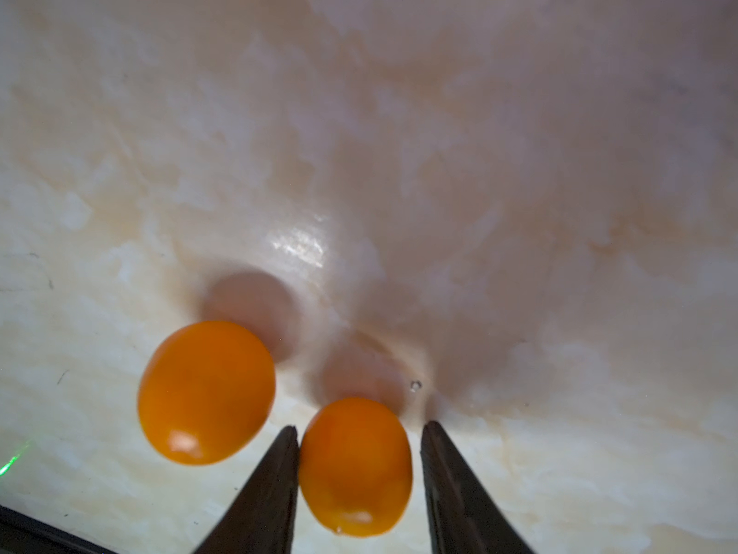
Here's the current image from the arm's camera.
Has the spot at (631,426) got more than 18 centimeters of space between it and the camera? no
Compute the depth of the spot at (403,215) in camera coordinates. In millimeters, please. approx. 70 millimeters
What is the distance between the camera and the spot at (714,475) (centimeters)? approx. 10 centimeters
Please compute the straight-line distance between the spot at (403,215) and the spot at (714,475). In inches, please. approx. 5 inches
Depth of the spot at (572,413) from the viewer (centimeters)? approx. 9 centimeters
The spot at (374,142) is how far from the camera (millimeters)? approx. 64 millimeters
